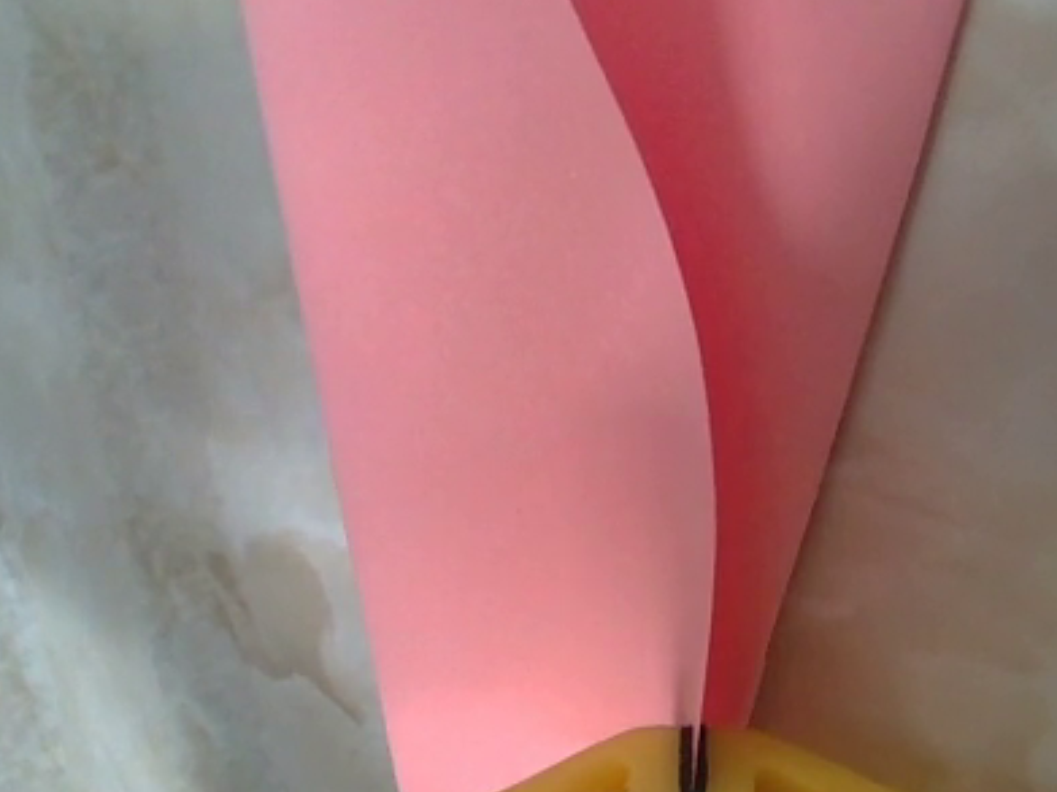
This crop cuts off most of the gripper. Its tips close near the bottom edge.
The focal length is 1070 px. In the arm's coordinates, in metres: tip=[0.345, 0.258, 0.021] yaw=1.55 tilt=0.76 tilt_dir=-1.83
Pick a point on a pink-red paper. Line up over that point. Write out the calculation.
Pink-red paper: pixel (596, 128)
Spot straight below the gripper: (767, 736)
Gap right in the image ≈ -0.010 m
Gap up in the image ≈ 0.057 m
Image right, in the arm's axes = (cos(yaw), sin(yaw)) = (cos(1.55), sin(1.55)) = (0.021, 1.000)
Image up, in the arm's axes = (-sin(yaw), cos(yaw)) = (-1.000, 0.021)
Move = gap right * image right + gap up * image up = -0.010 * (0.021, 1.000) + 0.057 * (-1.000, 0.021) = (-0.057, -0.009) m
Target = tip + move = (0.345, 0.258) + (-0.057, -0.009) = (0.288, 0.249) m
Distance to move = sqrt((-0.057)^2 + (-0.009)^2) = 0.058 m
Already lined up (within 0.02 m)? 0.058 >= 0.02, so no
